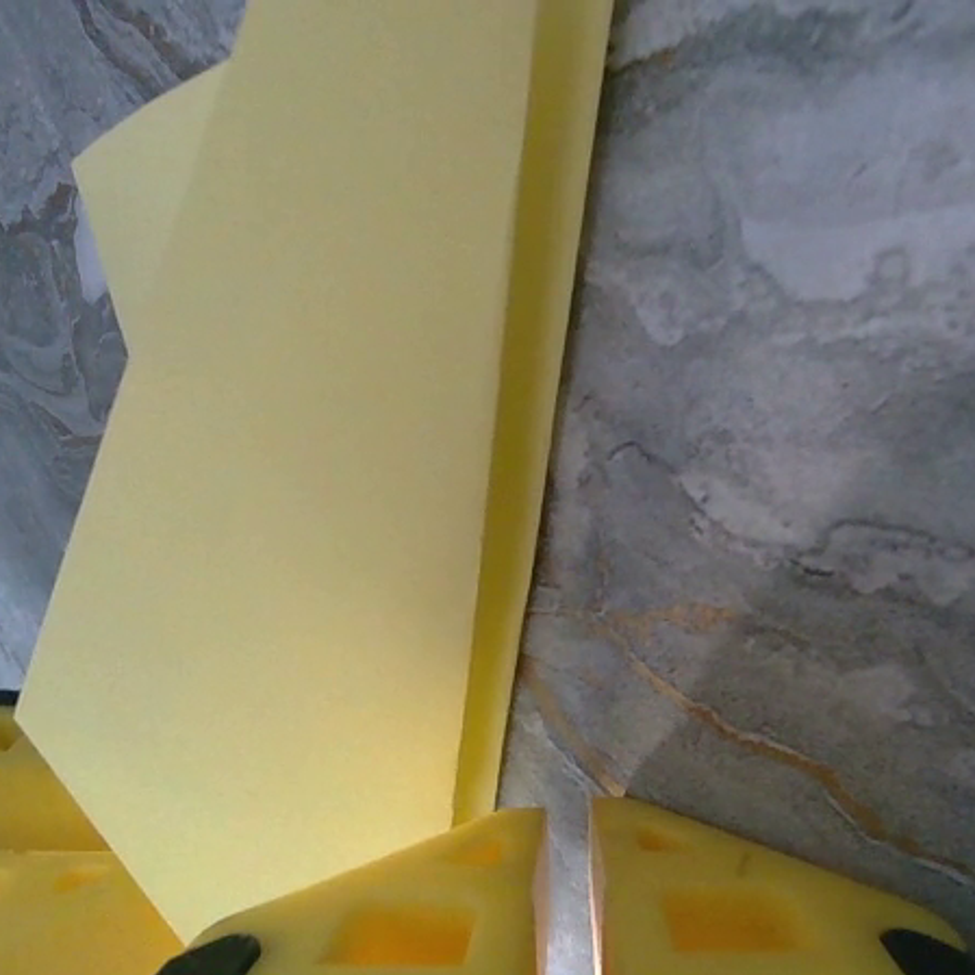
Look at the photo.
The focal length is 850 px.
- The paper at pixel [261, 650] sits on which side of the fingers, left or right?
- Should be left.
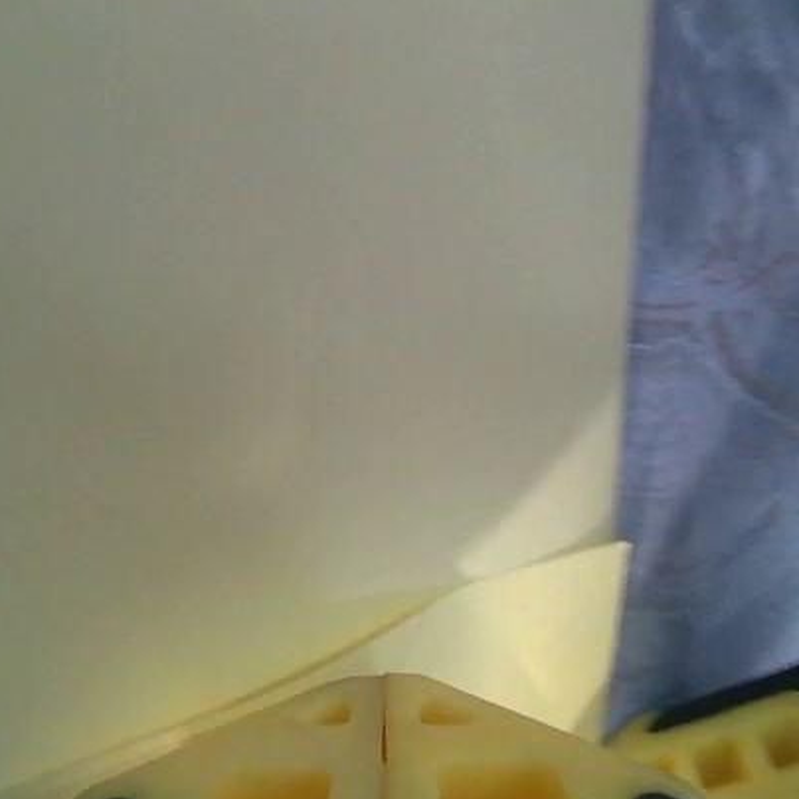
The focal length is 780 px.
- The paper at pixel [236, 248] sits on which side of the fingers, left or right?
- Should be left.
